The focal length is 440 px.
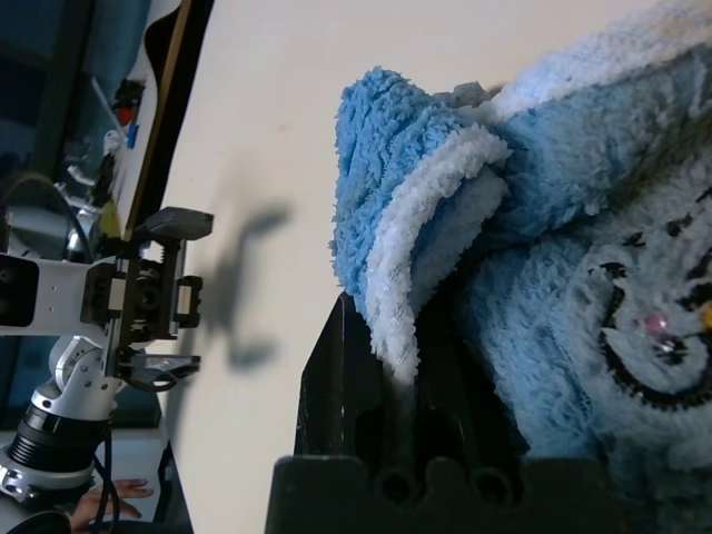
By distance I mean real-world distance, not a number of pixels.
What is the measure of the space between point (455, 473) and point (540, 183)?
0.195ft

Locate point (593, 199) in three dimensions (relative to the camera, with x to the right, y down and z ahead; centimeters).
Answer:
(4.9, -1.3, 8.7)

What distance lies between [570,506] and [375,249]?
0.057m

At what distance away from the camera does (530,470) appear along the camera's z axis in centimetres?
6.6

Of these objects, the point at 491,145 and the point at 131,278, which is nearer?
the point at 491,145

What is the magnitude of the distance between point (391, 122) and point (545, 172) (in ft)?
0.120

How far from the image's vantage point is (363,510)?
6.0 cm

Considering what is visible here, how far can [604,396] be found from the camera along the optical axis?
0.256 ft

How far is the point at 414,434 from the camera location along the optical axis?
0.086 meters

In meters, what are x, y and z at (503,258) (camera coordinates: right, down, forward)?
(0.035, -0.002, 0.099)

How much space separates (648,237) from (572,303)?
19mm

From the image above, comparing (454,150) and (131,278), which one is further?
(131,278)

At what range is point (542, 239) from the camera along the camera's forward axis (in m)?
0.095

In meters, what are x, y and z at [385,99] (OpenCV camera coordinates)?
(0.009, -0.041, 0.107)

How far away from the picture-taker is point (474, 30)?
157 mm

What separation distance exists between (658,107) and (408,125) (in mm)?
50

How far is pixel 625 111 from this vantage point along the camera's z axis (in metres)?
0.085

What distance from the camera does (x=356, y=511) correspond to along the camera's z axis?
0.196 feet

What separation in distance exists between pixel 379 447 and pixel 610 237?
0.063m

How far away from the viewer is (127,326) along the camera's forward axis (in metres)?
0.286

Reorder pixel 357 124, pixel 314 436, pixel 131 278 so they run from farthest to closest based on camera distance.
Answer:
pixel 131 278, pixel 357 124, pixel 314 436

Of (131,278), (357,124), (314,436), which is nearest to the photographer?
(314,436)

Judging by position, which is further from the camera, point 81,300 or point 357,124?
point 81,300
